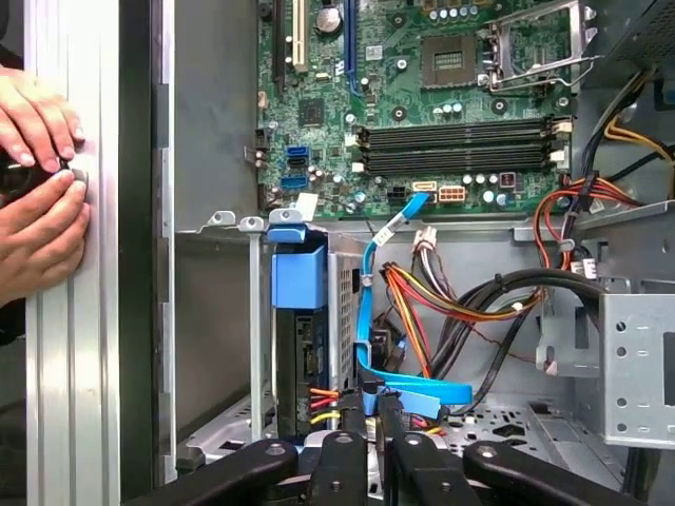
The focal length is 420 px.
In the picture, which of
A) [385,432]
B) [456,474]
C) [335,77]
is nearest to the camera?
[456,474]

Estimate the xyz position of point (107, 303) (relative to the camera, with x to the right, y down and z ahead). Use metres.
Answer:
(-0.229, 0.045, 0.411)

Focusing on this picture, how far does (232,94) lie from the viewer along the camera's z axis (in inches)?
12.60

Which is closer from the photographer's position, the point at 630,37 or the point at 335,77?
the point at 630,37

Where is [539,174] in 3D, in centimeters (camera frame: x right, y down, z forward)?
(15.0, -6.2, 30.7)

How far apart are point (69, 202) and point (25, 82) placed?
4.47 inches

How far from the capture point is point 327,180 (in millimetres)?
341

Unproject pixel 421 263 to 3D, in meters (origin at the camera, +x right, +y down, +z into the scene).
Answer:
(0.064, 0.004, 0.319)

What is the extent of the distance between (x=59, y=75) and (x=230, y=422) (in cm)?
40.0

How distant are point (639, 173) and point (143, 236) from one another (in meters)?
0.334

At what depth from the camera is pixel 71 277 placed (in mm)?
420

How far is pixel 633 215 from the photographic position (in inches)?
7.88

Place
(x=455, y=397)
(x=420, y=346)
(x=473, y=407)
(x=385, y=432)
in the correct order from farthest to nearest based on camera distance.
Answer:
(x=473, y=407), (x=420, y=346), (x=455, y=397), (x=385, y=432)

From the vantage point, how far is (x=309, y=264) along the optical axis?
0.200 meters

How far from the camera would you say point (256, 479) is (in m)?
0.098

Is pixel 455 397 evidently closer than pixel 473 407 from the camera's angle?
Yes

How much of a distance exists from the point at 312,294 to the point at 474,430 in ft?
0.550

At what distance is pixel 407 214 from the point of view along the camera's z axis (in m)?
0.282

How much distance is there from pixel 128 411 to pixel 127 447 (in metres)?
0.018

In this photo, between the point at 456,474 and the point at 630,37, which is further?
the point at 630,37

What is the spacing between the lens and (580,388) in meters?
0.293

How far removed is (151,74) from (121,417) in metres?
0.169

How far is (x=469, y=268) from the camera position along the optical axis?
32.8cm
